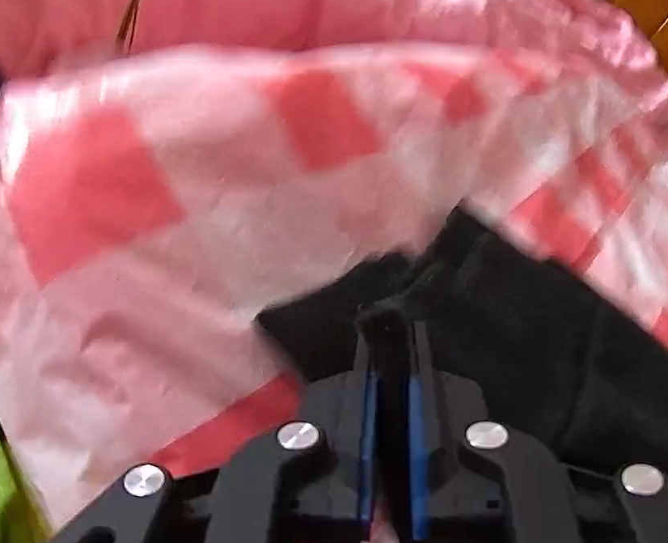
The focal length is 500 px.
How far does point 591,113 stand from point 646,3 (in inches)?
51.53

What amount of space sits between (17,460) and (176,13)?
11.53 inches

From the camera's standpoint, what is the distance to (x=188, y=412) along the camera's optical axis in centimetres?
13.0

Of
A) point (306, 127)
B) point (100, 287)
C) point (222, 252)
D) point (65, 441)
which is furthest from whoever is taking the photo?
point (306, 127)

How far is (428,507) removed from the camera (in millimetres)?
67

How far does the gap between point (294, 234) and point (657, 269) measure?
27.1cm

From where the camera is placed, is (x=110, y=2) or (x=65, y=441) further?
(x=110, y=2)

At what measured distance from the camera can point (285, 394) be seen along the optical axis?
14.7cm

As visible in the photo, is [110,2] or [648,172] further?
[648,172]

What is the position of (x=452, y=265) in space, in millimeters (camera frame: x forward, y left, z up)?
(193, -46, 2)

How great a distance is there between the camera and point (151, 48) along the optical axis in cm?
29.8

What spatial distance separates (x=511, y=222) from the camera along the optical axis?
25.2 centimetres

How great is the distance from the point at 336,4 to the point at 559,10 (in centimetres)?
79.7

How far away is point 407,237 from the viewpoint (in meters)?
0.208

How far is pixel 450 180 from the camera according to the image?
244 mm

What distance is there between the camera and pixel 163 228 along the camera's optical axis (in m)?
0.154

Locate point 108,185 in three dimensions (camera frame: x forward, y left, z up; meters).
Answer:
(0.151, 0.075, 0.026)

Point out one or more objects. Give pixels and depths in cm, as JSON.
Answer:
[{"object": "pants", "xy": [521, 333], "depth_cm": 17.6}]
